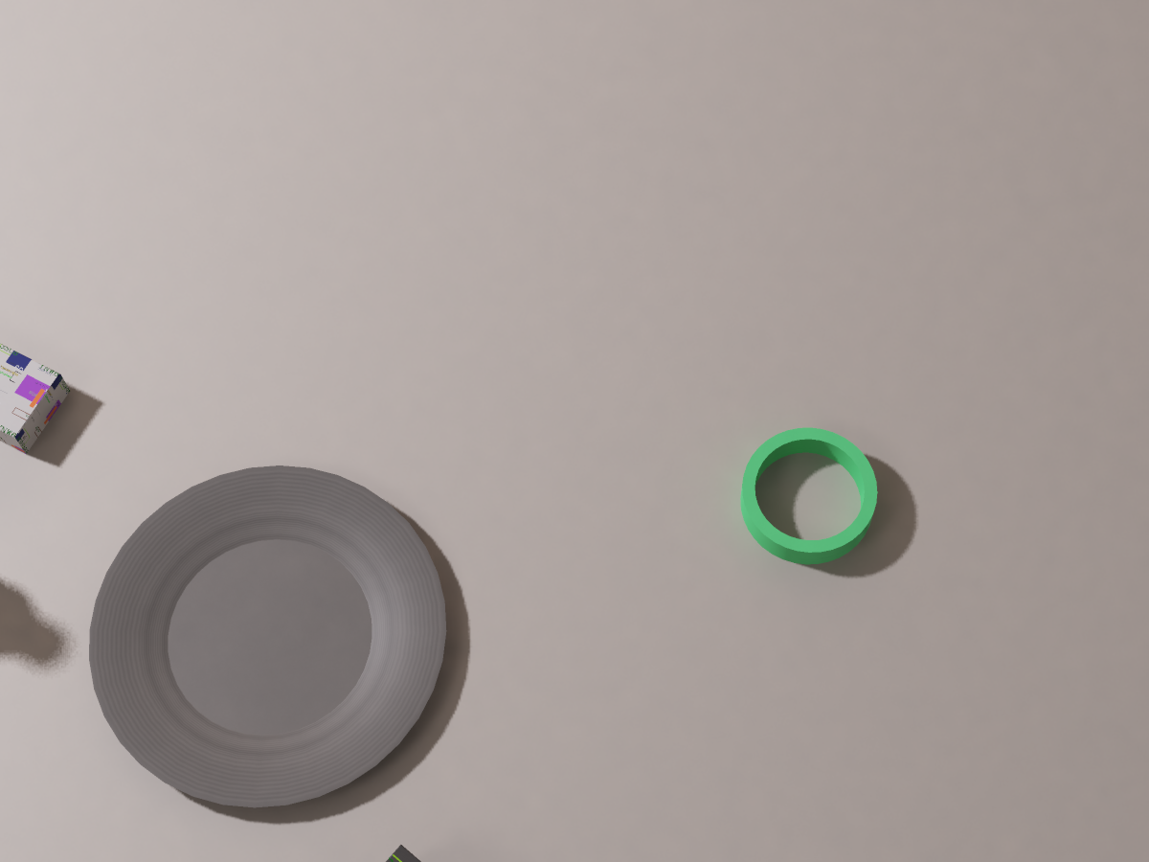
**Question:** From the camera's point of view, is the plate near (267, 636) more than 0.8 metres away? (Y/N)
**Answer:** Y.

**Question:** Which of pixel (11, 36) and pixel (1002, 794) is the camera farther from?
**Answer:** Pixel (11, 36).

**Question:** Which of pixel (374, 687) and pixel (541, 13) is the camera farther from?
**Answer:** Pixel (541, 13).

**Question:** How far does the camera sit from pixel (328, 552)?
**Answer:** 1.45 metres.

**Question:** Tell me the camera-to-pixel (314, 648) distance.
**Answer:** 1.43 metres.

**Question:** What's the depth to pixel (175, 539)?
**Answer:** 1.45 metres.

